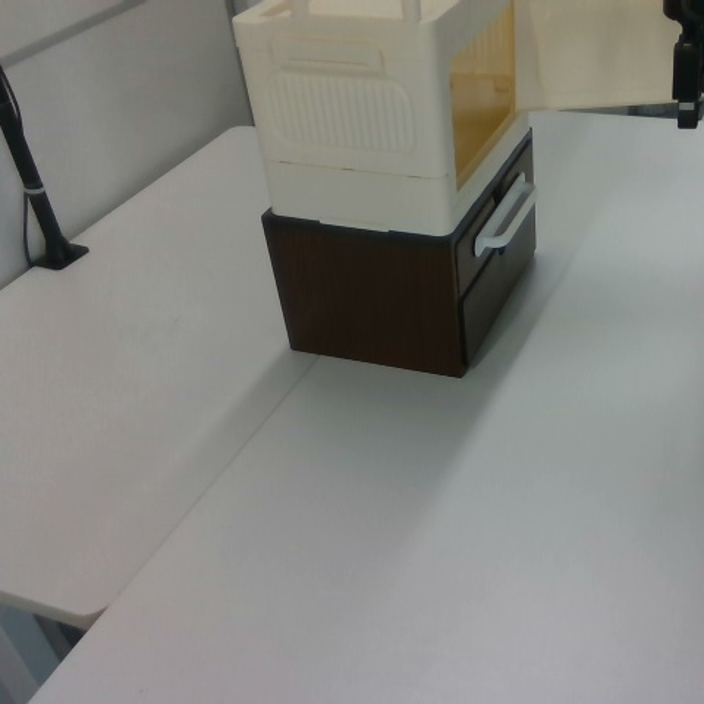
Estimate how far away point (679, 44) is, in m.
0.952
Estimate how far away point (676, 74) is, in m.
0.968
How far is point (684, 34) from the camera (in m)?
0.970
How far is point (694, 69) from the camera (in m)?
0.959
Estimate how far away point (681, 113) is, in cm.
101.2
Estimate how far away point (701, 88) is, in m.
1.087
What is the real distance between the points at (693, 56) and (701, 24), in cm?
4.5
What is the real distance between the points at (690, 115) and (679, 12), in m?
0.112
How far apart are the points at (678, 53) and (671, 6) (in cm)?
5.4
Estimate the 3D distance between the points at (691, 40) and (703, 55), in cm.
3.1
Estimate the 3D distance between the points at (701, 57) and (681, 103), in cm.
5.2
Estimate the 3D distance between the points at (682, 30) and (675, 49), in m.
0.032
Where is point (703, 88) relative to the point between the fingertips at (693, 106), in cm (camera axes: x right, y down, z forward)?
1.9, -2.9, 2.6
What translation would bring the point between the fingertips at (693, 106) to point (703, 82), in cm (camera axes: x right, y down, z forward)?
1.8, -3.4, 2.1
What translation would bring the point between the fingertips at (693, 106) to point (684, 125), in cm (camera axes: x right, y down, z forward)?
-1.8, 3.1, -3.3
